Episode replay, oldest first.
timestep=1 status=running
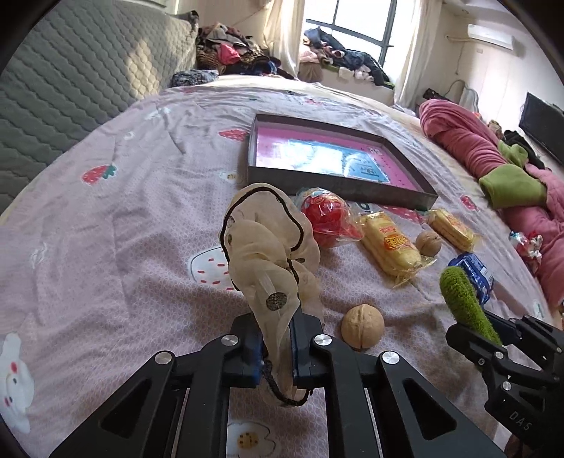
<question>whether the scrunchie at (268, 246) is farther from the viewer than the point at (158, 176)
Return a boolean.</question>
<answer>False</answer>
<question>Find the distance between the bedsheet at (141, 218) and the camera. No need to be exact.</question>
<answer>Approximately 187mm</answer>
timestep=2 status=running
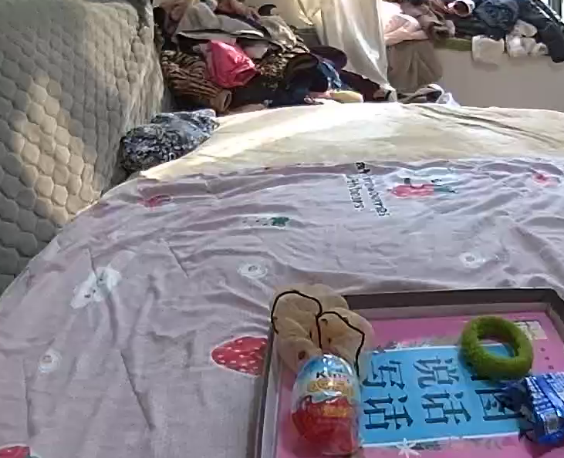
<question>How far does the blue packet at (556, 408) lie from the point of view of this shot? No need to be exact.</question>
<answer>Approximately 312mm</answer>
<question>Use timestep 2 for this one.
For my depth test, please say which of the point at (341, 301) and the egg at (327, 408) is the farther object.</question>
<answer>The point at (341, 301)</answer>
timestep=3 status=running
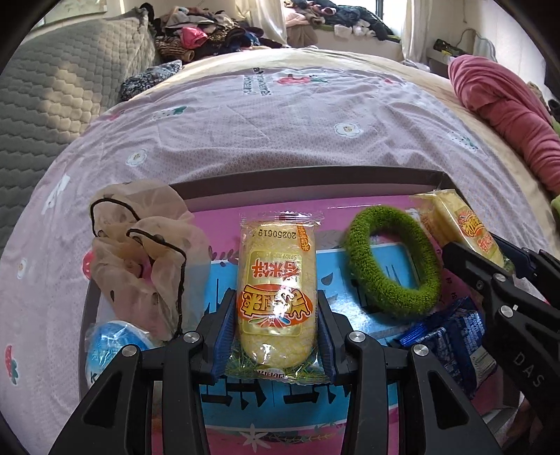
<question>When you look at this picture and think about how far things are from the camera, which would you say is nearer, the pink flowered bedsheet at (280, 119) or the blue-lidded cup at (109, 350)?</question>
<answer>The blue-lidded cup</answer>
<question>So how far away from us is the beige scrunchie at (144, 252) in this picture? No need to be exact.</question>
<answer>Approximately 112mm</answer>
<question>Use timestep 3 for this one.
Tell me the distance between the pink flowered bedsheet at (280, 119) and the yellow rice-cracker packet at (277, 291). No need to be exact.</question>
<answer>Approximately 228mm</answer>
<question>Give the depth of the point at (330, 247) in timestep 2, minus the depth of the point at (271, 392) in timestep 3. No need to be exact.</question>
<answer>520mm</answer>
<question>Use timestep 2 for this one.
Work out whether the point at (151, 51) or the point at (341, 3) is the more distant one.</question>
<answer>The point at (341, 3)</answer>
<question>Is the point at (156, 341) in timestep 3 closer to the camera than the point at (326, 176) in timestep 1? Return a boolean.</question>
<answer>True</answer>
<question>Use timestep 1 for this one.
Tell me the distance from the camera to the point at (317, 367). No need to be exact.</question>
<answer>Approximately 68mm</answer>
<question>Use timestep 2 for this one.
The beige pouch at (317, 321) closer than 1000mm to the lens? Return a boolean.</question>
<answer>True</answer>
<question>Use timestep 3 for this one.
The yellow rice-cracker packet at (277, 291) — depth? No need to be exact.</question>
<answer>Approximately 98mm</answer>
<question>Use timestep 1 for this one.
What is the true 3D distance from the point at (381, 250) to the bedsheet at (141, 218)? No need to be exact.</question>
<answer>Approximately 238mm</answer>
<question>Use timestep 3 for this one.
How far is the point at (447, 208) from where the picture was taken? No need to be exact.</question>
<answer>Approximately 109mm</answer>
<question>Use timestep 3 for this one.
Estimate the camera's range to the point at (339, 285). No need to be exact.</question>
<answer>Approximately 134mm</answer>
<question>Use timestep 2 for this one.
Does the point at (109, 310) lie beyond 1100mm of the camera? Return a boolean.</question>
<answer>False</answer>
